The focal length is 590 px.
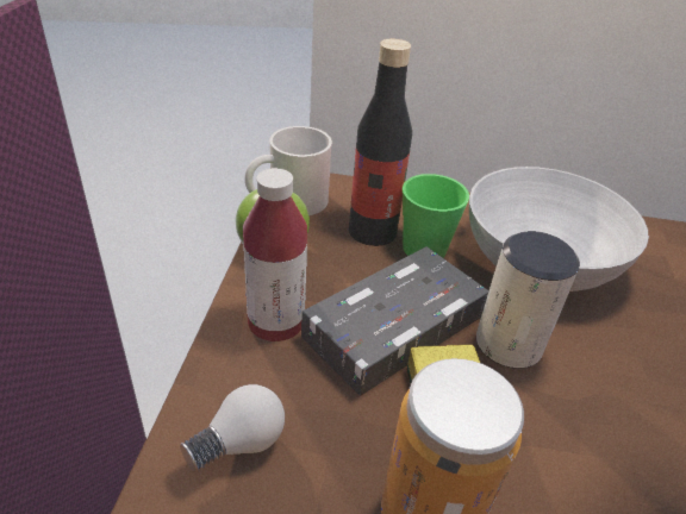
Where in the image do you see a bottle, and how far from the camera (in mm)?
[382, 151], 622 mm

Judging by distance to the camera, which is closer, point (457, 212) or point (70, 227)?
point (457, 212)

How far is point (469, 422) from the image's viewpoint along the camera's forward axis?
1.151 feet

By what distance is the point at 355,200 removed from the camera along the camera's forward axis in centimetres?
68.0

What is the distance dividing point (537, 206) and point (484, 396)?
432mm

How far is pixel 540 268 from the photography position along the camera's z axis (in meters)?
0.499

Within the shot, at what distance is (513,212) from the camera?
0.738m

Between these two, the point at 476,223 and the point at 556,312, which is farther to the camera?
the point at 476,223

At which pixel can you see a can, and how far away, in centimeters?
(525, 298), 51.2 centimeters

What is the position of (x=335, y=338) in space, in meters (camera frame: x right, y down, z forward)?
(-0.007, 0.074, 0.536)

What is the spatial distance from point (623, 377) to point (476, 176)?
0.616 meters

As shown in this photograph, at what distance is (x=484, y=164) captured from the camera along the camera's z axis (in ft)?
3.636

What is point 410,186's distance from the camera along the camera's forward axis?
67.3cm

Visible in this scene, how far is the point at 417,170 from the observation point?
1138 mm

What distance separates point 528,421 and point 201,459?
28.2cm

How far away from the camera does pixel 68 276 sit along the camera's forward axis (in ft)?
3.026

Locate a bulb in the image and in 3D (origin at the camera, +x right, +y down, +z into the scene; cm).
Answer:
[237,427], at (-8.0, 13.0, 45.1)

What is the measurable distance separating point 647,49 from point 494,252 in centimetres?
55.5

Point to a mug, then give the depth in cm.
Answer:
(300, 167), 69.4 cm

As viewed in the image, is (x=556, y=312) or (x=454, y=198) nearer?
(x=556, y=312)

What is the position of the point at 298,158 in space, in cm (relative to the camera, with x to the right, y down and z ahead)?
(-5.2, -11.5, 68.7)
